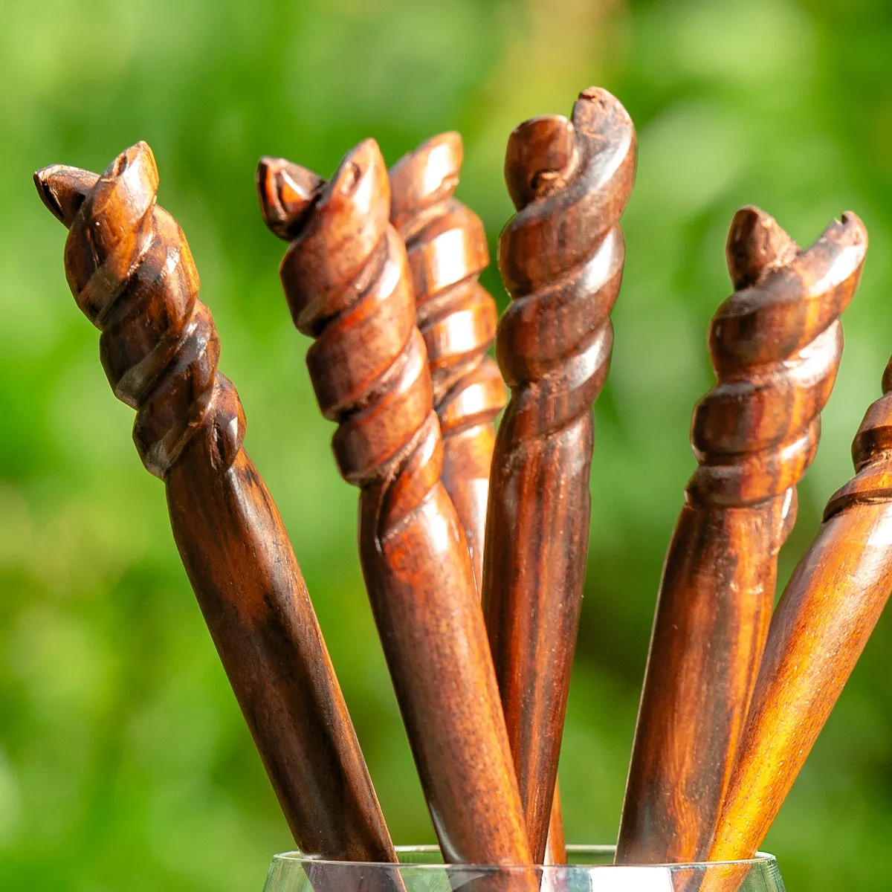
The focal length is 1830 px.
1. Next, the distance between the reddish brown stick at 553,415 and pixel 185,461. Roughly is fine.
Somewhere around 2in.
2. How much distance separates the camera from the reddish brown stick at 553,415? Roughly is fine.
That's 9in.
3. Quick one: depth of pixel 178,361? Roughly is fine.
I'd estimate 8in.
